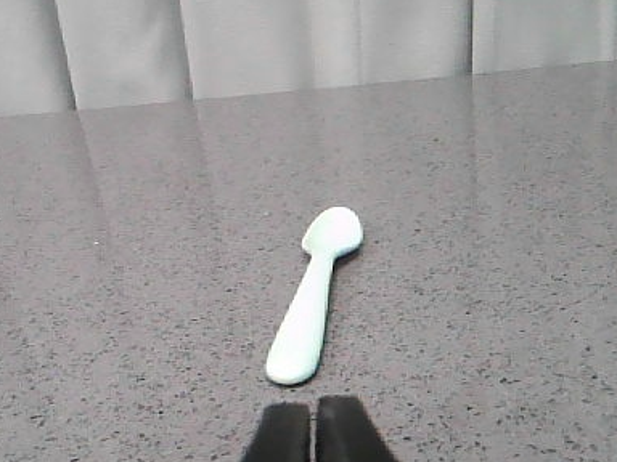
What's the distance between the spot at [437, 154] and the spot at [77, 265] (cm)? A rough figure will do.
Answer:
About 26 centimetres
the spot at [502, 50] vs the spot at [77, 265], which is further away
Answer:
The spot at [502, 50]
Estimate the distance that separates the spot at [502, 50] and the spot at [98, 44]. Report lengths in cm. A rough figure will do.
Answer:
About 39 centimetres
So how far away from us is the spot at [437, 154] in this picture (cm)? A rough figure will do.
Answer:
About 57 centimetres
